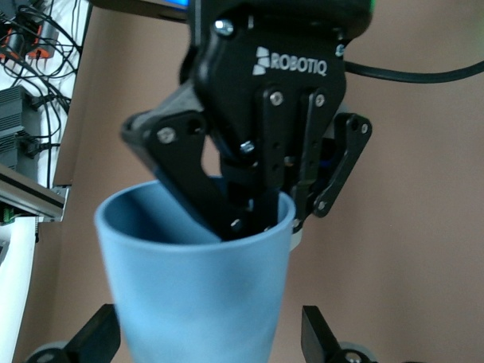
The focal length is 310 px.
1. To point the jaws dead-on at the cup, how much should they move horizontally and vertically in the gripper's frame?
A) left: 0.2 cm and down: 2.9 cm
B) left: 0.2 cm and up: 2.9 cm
B
